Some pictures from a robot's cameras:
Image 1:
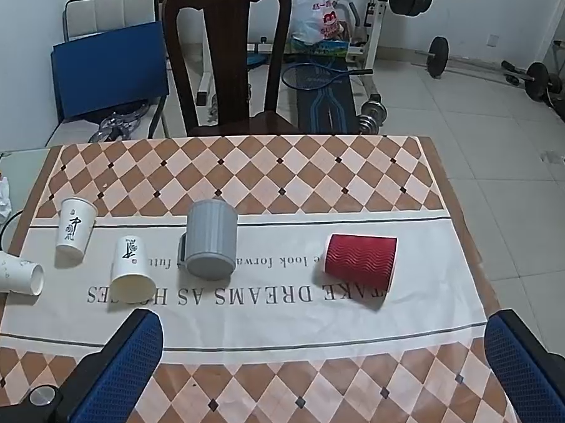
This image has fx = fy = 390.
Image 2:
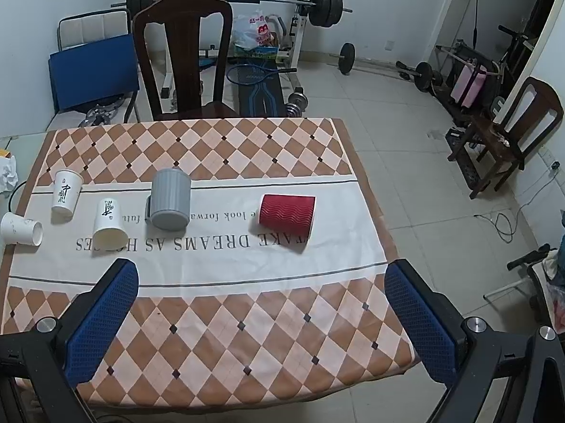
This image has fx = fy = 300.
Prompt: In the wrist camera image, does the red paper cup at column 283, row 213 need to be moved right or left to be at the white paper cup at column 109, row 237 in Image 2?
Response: left

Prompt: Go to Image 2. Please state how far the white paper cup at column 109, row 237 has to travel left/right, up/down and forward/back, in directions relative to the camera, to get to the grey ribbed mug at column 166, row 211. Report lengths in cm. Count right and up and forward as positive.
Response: [+12, +5, +2]

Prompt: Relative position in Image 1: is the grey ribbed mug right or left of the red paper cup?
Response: left

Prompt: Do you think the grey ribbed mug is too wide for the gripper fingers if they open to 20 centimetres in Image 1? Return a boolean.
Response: false

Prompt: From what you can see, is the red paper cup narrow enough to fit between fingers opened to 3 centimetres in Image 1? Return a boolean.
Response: false

